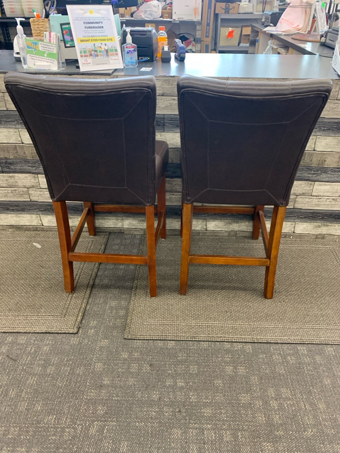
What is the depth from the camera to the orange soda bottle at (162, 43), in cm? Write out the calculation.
Edges: (160, 26), (160, 59)
Real size parallel to the image plane ≈ 20.2 cm
Size in pixels = 59 − 26 = 33 px
Focal length ≈ 320 px
Distance = focal length × real size ÷ size in pixels = 320 × 20.2 ÷ 33 = 195.9 cm
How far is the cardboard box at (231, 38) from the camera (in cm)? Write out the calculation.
Edges: (219, 36), (240, 36)
Real size parallel to the image plane ≈ 31.1 cm
Size in pixels = 240 − 219 = 21 px
Distance = focal length × real size ÷ size in pixels = 320 × 31.1 ÷ 21 = 473.9 cm
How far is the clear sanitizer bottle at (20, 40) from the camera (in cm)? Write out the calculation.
Edges: (20, 18), (23, 66)
Real size parallel to the image plane ≈ 25.1 cm
Size in pixels = √((23 − 20)² + (66 − 18)²) = 48 px
Distance = focal length × real size ÷ size in pixels = 320 × 25.1 ÷ 48 = 167.3 cm
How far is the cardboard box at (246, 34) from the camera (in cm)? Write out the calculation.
Edges: (246, 26), (245, 44)
Real size parallel to the image plane ≈ 27.3 cm
Size in pixels = √((246 − 245)² + (44 − 26)²) = 18 px
Distance = focal length × real size ÷ size in pixels = 320 × 27.3 ÷ 18 = 485.3 cm
